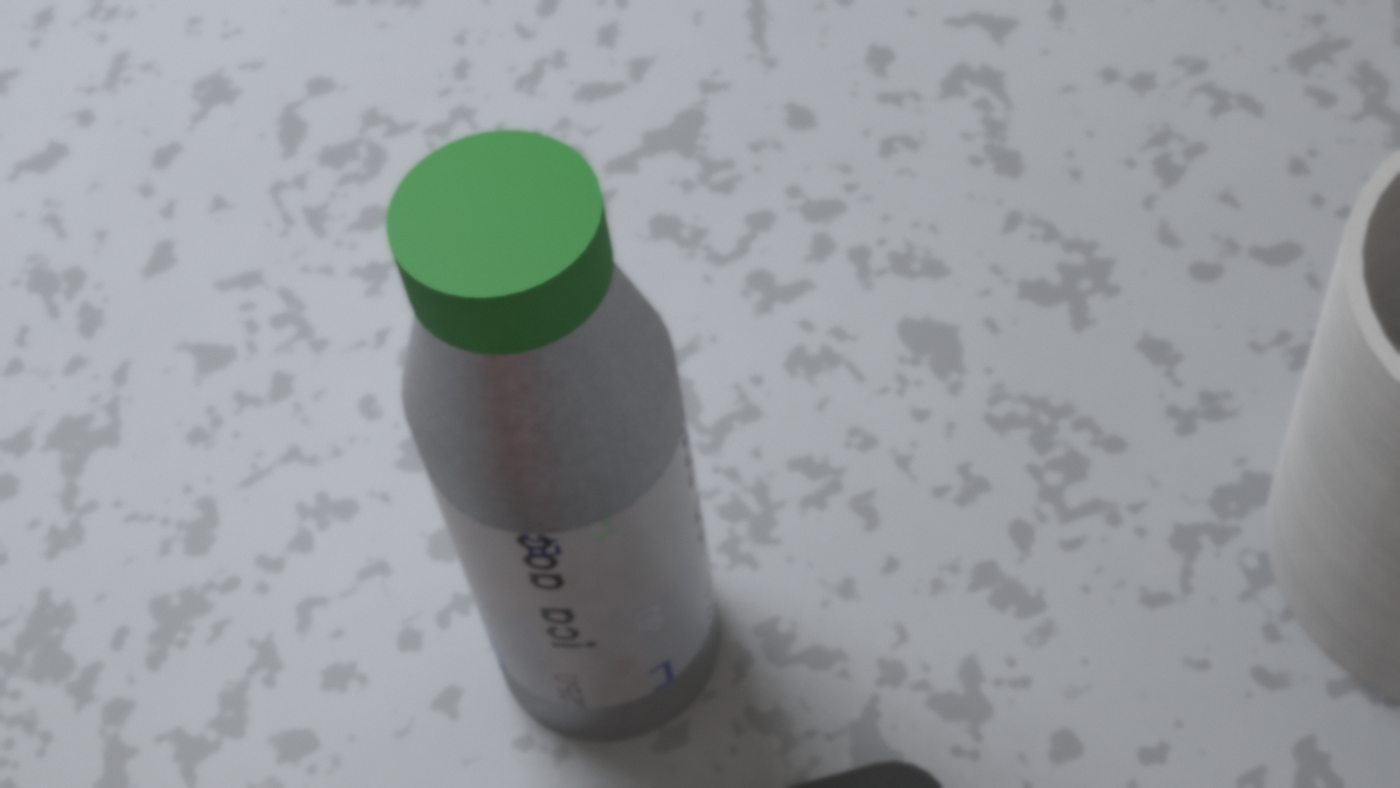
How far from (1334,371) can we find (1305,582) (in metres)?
0.05

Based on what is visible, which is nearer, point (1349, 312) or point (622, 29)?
point (1349, 312)

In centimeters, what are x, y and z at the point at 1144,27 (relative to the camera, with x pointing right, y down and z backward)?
(10.3, -8.5, -44.6)

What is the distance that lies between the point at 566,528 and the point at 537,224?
0.05 meters

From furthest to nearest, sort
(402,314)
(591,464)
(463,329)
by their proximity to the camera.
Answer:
(402,314)
(591,464)
(463,329)

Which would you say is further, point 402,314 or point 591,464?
point 402,314

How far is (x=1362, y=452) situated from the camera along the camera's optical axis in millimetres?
307

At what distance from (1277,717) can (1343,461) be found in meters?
0.06

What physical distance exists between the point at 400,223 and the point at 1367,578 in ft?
0.57

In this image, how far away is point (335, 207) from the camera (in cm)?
43.6

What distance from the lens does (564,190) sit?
26.5cm

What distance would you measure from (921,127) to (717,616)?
13.5 cm

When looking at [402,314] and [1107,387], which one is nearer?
[1107,387]

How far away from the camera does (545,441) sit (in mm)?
278

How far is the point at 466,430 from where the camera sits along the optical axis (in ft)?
0.92

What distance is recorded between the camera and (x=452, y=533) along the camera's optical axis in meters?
0.31

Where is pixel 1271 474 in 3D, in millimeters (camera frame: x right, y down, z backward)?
(111, 16, -375)

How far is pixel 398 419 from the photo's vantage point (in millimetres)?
401

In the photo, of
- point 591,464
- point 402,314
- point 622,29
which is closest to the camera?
point 591,464

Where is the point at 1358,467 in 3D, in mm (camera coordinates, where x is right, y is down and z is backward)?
(106, 12, -311)

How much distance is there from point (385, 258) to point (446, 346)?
6.28 inches

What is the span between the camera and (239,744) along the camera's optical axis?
362 mm

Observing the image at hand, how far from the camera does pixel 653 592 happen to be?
0.32 metres
